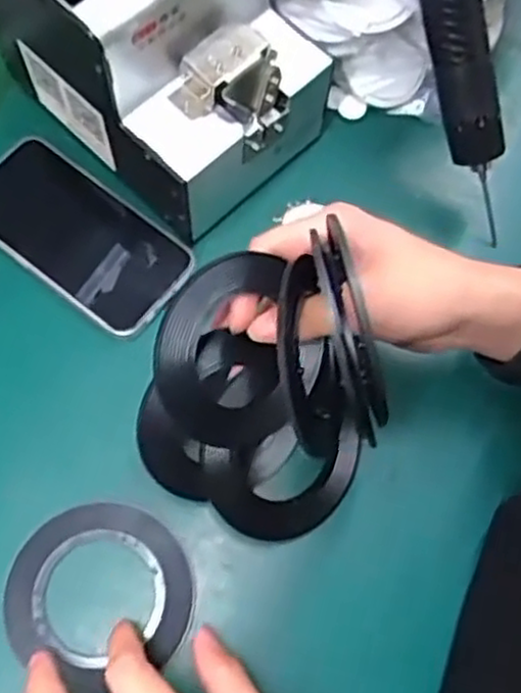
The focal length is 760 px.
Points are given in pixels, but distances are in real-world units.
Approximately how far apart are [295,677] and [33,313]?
0.855 ft

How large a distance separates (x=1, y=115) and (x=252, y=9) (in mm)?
190

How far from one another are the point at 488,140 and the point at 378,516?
0.236 meters

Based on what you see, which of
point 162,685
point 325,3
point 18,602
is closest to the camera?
point 162,685

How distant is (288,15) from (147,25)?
0.124m

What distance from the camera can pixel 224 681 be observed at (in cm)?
37.8

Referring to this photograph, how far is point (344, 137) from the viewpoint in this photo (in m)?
0.532

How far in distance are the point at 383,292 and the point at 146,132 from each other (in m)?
0.167

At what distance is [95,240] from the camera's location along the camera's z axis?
478 mm

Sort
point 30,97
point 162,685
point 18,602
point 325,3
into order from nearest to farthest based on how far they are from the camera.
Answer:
point 162,685, point 18,602, point 325,3, point 30,97

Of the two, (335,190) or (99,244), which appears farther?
(335,190)

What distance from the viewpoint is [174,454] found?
1.342ft

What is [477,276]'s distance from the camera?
386 millimetres

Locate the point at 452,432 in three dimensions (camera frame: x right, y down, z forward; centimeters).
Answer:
(11.7, 5.2, 46.1)

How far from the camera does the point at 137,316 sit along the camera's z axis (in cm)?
47.0

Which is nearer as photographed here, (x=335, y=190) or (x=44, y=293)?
(x=44, y=293)

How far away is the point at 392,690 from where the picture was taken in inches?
16.10

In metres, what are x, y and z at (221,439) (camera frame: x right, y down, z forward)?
(-0.020, 0.048, 0.394)

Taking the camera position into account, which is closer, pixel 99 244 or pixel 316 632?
pixel 316 632

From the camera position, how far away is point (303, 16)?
0.474 metres

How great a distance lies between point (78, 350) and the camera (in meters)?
0.462

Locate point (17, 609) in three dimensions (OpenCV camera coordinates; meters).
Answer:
(-0.131, 0.142, 0.415)

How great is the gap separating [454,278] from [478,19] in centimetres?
15.7
